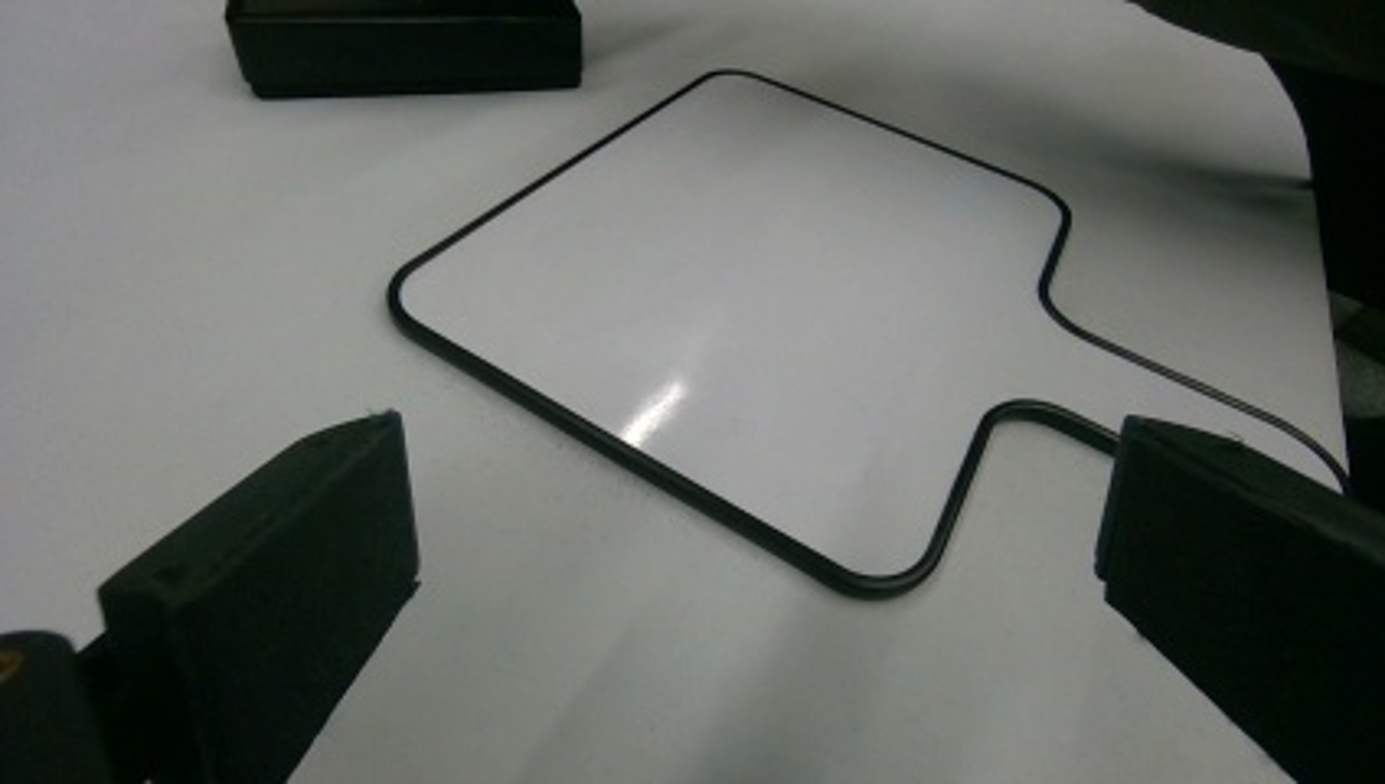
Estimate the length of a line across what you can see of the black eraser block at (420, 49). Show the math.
Real size ≈ 12.3 cm
Endpoints: (236, 49), (579, 49)
Apparent size = 579 - 236 = 343 px
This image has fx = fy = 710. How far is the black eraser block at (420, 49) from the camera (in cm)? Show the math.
Distance from the camera = focal length * real size / apparent size = 710 * 12.3 / 343 = 25.5 cm
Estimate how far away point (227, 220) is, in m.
0.216
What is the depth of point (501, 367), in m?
0.186
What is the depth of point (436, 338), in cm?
18.9
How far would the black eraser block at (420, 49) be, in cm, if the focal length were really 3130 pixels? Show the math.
Distance from the camera = focal length * real size / apparent size = 3130 * 12.3 / 343 = 112.2 cm
